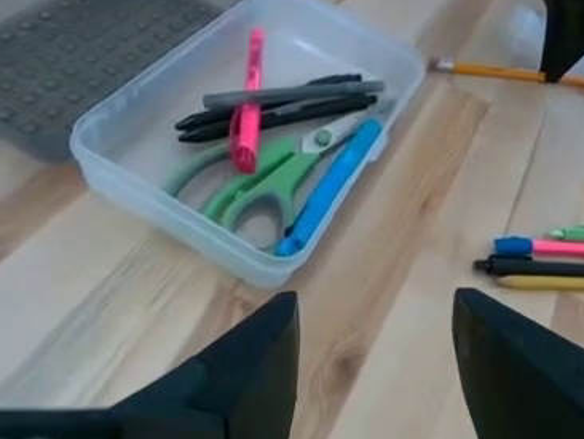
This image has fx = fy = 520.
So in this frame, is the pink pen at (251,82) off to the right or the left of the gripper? left
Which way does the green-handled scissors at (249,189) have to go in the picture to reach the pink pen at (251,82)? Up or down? up
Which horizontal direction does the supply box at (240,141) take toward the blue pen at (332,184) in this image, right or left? right
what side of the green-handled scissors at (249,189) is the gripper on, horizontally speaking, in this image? right
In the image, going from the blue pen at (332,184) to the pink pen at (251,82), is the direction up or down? up
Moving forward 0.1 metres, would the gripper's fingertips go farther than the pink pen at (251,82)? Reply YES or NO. NO
